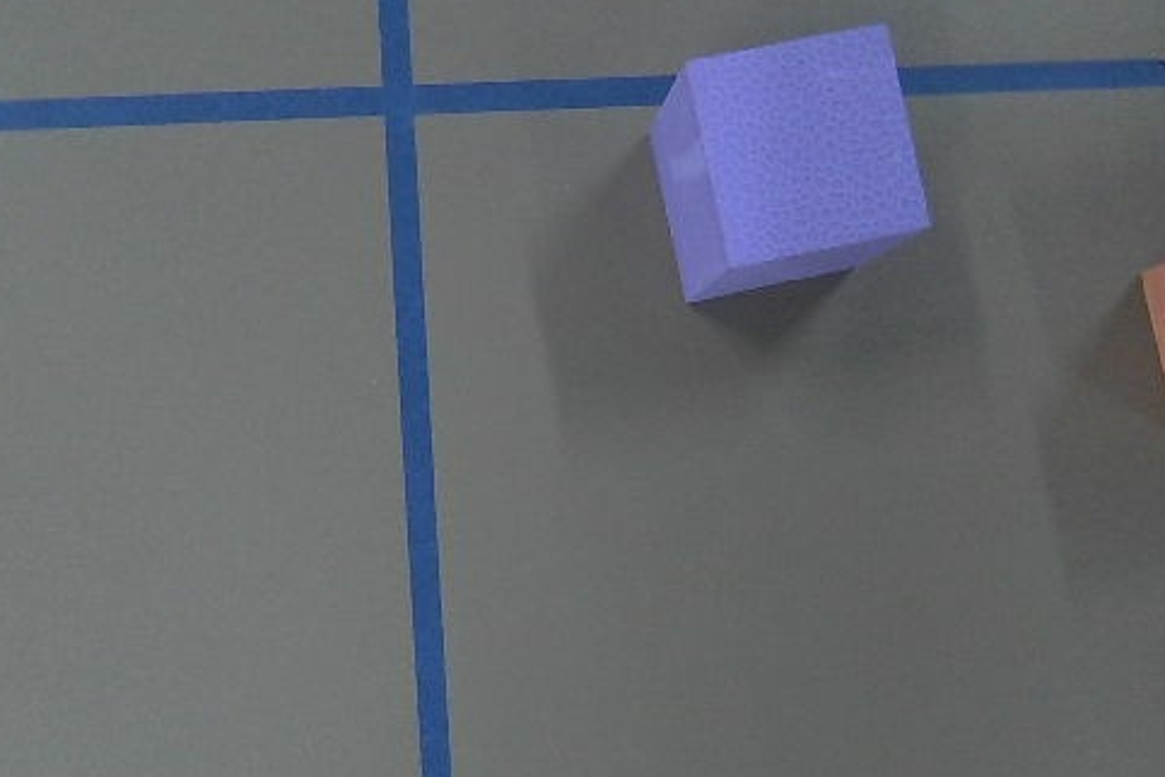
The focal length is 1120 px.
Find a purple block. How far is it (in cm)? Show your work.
Location: (787, 165)
Endpoints: (661, 187), (909, 136)
Apparent span = √((909 − 661)² + (187 − 136)²) = 253 px
Physical span ≈ 7.9 cm
Depth = focal length × physical span / apparent span = 1120 × 7.9 / 253 = 35.0 cm
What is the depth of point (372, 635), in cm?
37.2
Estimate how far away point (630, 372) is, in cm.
37.8
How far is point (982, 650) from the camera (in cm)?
38.3
